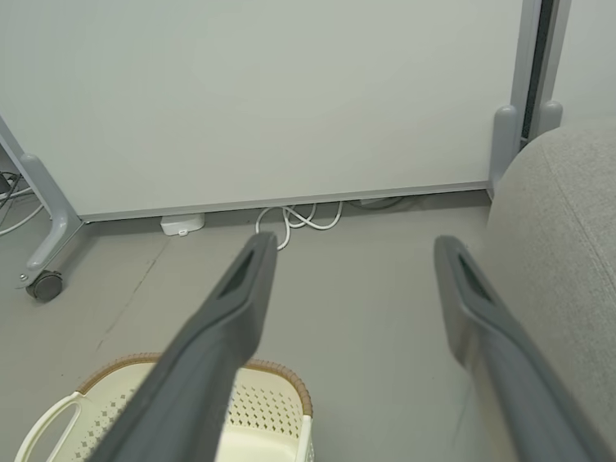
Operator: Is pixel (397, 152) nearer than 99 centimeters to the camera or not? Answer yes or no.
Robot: Yes
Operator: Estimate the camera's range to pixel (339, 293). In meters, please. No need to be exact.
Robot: 0.74 meters or so.
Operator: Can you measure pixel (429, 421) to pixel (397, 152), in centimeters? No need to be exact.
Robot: The distance is about 48 centimeters.
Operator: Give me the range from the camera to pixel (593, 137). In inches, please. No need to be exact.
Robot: Approximately 15 inches.
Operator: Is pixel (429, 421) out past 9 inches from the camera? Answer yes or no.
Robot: Yes
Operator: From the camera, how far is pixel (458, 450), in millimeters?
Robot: Looks like 497 millimeters.
